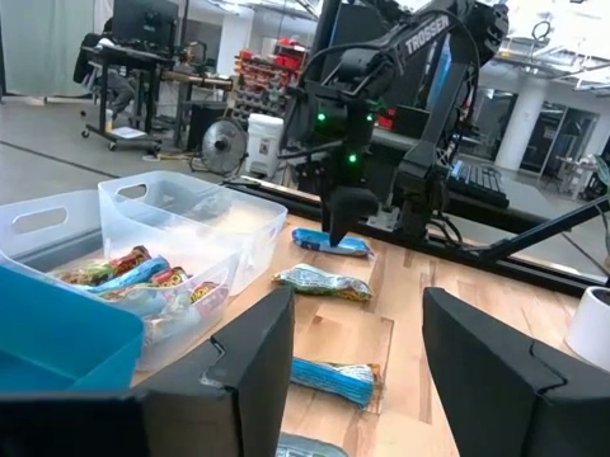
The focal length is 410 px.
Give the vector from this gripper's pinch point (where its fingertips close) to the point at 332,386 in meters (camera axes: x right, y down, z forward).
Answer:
(0.010, 0.121, 0.255)

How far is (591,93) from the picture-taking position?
3994 millimetres

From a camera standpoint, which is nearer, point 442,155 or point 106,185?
point 106,185

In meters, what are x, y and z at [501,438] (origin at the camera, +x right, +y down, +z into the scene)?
(0.033, 0.035, 0.067)

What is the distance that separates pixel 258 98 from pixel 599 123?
3440 millimetres

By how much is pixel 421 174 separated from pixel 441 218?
14.6 cm

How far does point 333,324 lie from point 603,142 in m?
4.767

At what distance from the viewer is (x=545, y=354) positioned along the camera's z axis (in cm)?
6.6

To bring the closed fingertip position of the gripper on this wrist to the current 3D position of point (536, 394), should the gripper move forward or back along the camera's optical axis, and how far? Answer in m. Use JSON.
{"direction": "back", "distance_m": 0.052}

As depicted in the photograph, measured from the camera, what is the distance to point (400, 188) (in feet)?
2.440

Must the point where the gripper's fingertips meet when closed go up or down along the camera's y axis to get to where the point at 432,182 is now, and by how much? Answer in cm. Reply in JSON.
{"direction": "up", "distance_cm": 10.2}

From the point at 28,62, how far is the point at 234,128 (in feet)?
9.349

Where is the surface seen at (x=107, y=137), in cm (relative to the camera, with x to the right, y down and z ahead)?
(-212.1, -97.6, 450.0)

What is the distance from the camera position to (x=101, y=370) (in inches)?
9.86

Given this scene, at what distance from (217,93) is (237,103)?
421 millimetres

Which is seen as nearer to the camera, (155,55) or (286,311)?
(286,311)

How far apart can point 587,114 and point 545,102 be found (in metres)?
0.422

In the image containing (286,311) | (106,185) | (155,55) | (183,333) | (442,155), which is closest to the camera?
(286,311)

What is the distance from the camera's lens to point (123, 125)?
4591 mm

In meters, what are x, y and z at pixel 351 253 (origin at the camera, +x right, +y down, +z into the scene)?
(0.080, 0.043, 0.705)

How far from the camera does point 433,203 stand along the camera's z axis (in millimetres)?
740

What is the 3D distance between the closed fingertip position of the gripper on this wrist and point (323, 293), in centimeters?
45.0

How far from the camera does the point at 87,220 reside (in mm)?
499

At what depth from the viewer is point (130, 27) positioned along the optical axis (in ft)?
12.731

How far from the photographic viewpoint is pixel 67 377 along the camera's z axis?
0.323m

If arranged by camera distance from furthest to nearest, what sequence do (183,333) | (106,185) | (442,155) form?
(442,155)
(106,185)
(183,333)

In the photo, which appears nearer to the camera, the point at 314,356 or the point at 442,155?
the point at 314,356
